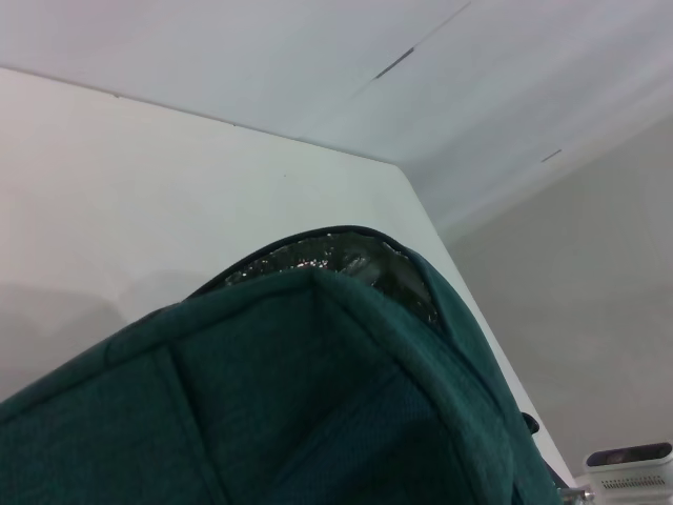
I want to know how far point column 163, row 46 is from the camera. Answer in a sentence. The camera is separated from point column 163, row 46 by 41.9 cm.
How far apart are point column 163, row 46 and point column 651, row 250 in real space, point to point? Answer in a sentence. In the real scene, point column 163, row 46 and point column 651, row 250 are separated by 140.2 cm, point to point.
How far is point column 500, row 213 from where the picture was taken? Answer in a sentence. Point column 500, row 213 is at a depth of 160.4 cm.
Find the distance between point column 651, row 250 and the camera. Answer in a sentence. Looking through the camera, point column 651, row 250 is about 151.7 cm away.
